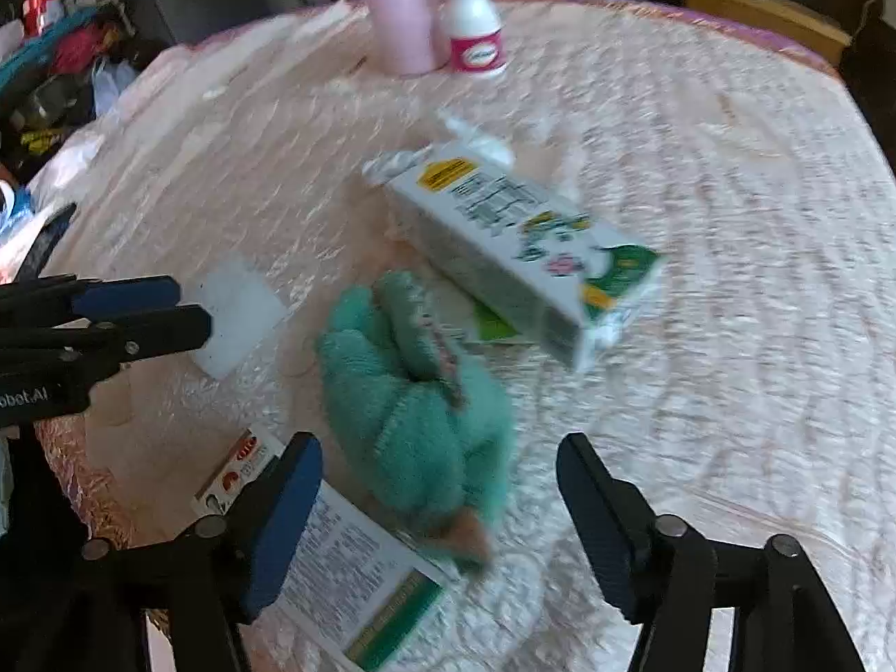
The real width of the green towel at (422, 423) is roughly 6 cm.
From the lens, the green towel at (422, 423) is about 13 cm away.
